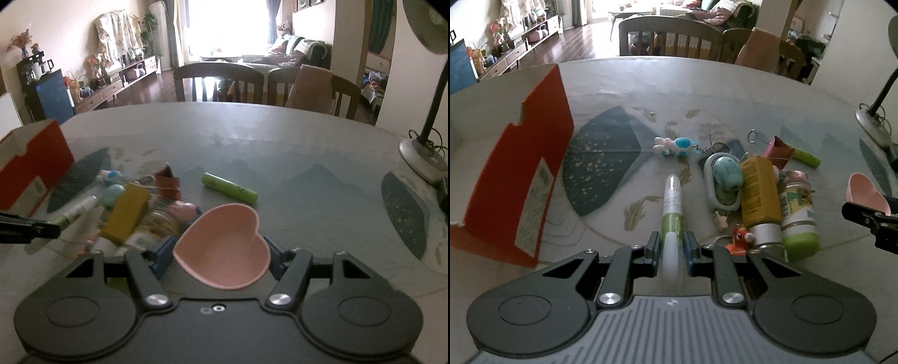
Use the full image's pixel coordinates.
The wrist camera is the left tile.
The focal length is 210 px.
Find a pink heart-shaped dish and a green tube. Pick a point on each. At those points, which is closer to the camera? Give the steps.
Pink heart-shaped dish: at (224, 247), depth ~ 13.2 cm
Green tube: at (229, 188), depth ~ 27.4 cm
Comparison: 13.2 < 27.4
Answer: pink heart-shaped dish
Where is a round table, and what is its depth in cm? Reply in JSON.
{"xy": [308, 146], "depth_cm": 36.3}
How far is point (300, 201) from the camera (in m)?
0.269
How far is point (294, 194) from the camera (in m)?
0.279
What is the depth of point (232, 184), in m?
0.273
